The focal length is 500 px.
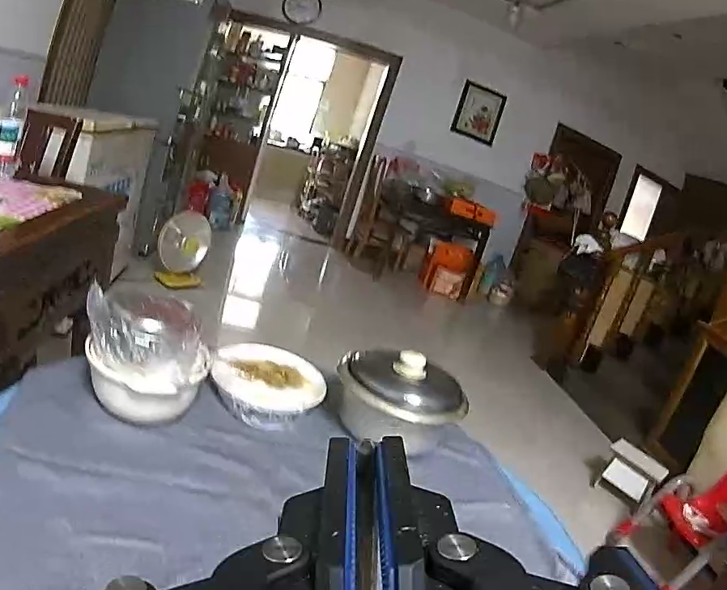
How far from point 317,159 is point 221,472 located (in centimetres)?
480.7

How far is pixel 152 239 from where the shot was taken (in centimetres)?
299.2

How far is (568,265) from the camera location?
3.189 m

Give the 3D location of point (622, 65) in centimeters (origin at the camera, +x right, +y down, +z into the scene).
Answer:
(284.5, -256.6, 453.9)

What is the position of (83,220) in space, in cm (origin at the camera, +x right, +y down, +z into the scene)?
(-51.7, -14.5, 81.3)

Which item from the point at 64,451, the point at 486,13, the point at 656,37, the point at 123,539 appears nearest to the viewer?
the point at 123,539

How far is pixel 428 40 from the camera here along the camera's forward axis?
4474 millimetres

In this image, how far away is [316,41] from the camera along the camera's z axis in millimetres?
4425

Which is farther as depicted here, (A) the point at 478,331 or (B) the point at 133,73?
(A) the point at 478,331

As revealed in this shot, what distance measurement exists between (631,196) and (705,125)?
136.7cm

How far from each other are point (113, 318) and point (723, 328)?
2454 millimetres

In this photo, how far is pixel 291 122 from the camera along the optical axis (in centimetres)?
490.5

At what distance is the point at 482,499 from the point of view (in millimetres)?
711

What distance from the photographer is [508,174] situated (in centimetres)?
501.2

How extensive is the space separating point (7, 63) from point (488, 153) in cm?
439.6

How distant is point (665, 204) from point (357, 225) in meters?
3.904

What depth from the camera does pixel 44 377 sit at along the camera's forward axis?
0.631m

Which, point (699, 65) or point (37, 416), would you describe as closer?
point (37, 416)

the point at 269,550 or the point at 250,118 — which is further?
the point at 250,118

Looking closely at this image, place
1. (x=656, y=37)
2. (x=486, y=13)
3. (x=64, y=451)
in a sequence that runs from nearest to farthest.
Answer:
(x=64, y=451)
(x=656, y=37)
(x=486, y=13)

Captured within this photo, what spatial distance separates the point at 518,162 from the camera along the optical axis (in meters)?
4.980

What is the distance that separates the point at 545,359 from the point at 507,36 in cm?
333.9

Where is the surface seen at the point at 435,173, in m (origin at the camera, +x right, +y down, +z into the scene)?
(0.718, -1.223, 4.868)
